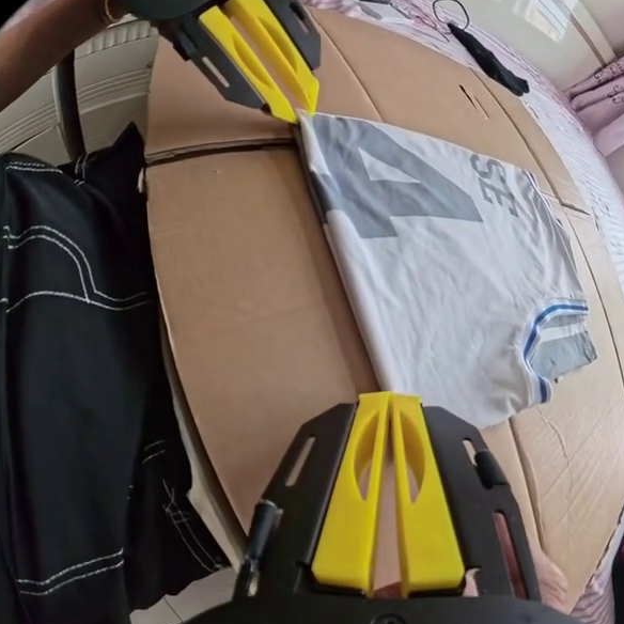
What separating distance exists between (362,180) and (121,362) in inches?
15.30

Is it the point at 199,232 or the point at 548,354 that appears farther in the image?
the point at 548,354

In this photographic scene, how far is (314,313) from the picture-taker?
35.5 cm

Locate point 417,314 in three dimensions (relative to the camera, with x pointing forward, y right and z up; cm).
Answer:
(38.0, 13.6, 0.0)

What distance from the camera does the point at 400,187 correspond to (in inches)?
18.02

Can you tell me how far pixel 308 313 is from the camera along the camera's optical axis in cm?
35.3

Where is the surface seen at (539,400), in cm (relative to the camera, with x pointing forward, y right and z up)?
(32.3, 31.4, -10.8)

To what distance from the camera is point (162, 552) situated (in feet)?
0.792

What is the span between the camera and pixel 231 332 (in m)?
0.324

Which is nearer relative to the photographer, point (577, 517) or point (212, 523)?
point (212, 523)

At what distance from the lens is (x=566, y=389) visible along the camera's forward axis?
0.466m

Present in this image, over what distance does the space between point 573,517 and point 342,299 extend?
0.651 metres

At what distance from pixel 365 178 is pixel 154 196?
0.290m

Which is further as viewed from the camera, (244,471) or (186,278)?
(186,278)

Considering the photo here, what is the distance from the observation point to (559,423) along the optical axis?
1.385 feet

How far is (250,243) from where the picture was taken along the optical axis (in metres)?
0.371

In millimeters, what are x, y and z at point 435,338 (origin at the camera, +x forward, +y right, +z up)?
(374, 162, -30)

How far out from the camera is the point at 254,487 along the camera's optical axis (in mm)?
266

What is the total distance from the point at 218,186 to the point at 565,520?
843 millimetres

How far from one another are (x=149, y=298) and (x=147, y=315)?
0.068 ft

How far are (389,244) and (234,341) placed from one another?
240mm

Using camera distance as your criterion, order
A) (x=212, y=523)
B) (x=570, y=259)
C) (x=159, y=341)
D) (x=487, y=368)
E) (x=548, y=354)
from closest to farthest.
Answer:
(x=212, y=523) < (x=159, y=341) < (x=487, y=368) < (x=548, y=354) < (x=570, y=259)

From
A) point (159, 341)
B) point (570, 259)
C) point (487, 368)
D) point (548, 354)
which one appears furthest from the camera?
point (570, 259)
